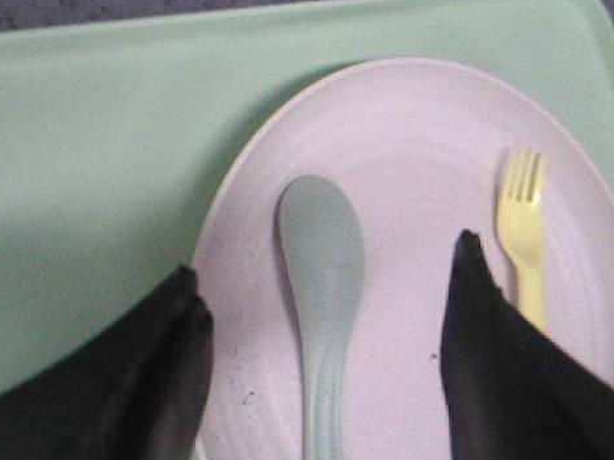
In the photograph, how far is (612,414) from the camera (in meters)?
0.076

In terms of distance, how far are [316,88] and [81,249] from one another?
97 mm

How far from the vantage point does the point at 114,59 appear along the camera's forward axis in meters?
0.230

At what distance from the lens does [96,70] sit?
22.6 centimetres

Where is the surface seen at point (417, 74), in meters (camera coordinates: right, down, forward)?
(0.046, -0.065, 0.263)

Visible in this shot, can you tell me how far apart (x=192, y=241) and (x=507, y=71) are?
191mm

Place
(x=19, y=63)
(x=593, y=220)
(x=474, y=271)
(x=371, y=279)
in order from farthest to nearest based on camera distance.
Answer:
(x=593, y=220) > (x=371, y=279) > (x=19, y=63) > (x=474, y=271)

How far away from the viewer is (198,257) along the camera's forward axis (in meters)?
0.201

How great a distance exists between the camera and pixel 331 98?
0.242 m

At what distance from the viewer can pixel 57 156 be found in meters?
0.218

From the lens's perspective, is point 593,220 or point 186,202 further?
point 593,220

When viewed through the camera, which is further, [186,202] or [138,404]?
[186,202]

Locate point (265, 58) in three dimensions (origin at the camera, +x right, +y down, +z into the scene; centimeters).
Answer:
(-1.7, -7.0, 25.8)

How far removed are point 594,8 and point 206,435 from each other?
309 mm

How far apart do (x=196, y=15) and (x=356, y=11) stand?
7.6 cm

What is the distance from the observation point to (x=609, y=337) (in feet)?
1.010

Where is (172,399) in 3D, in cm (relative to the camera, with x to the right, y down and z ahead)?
(-2.0, 2.5, 10.0)

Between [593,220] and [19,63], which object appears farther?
[593,220]

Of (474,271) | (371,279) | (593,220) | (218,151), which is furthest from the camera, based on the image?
(593,220)

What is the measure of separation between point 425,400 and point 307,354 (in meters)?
0.062

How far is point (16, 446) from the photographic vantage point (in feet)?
0.229

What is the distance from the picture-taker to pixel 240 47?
0.253 m

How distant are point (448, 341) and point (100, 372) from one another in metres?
0.064
